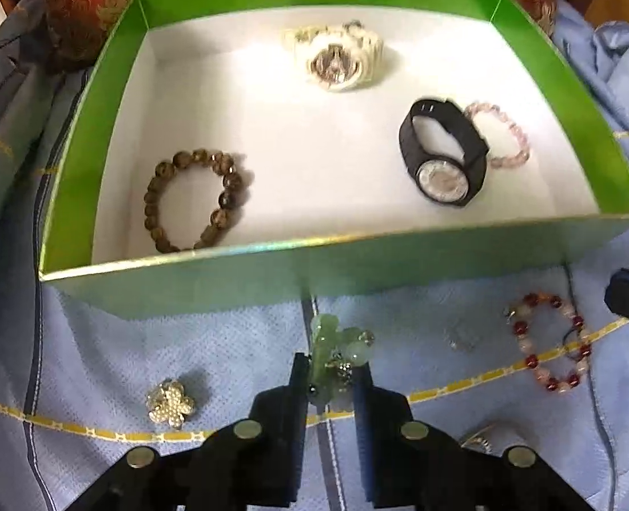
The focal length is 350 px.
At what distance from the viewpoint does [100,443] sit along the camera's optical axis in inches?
5.29

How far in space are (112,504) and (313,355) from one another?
0.078m

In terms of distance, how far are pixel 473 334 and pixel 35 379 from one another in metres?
0.242

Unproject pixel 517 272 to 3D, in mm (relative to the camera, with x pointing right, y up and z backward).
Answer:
(117, -9, -178)

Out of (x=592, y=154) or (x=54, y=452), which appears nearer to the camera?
(x=54, y=452)

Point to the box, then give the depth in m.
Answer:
(191, 288), 0.128 m

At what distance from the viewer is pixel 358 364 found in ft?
0.370

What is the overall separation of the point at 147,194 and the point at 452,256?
16.1cm

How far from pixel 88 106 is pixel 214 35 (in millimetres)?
130

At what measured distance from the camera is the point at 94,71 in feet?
0.436

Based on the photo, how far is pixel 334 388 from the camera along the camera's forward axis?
0.376 ft

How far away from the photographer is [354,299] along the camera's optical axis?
6.75 inches

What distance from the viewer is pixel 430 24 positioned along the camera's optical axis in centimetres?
22.4

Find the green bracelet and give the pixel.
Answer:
(337, 351)

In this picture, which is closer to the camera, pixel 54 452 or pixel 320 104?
pixel 54 452

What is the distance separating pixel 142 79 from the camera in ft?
0.643

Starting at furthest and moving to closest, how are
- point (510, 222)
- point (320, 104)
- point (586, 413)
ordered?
1. point (320, 104)
2. point (586, 413)
3. point (510, 222)

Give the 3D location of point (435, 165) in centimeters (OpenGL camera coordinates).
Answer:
(6.1, 4.7, -16.8)

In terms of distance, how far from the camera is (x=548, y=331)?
167 millimetres
